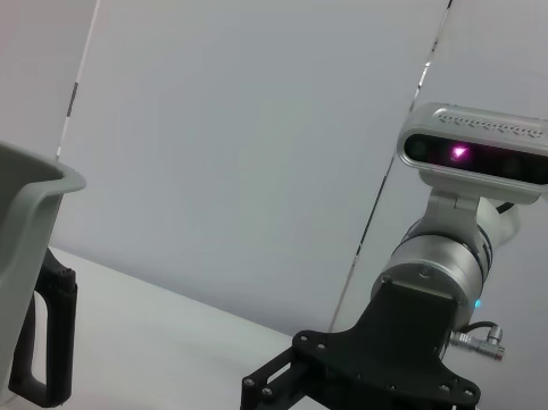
Find the distance between the spot at 320,383 and the camera.
1: 0.349m 2: 2.486m 3: 1.293m 4: 0.672m
Answer: 1
Tell me the distance from the viewpoint to the spot at 194,229.
1: 0.572m 2: 0.847m 3: 1.254m
Answer: 2
Estimate the distance from the camera to the spot at 27,60.
1: 1.626m 2: 0.818m 3: 0.411m
Answer: 2
How far are the spot at 439,94 and the spot at 212,58 from each other?
1: 0.122m 2: 0.262m
Answer: 2
i need the depth for the spot at 314,301
1: 0.418m 2: 0.841m 3: 1.690m 4: 0.208m
Answer: 2
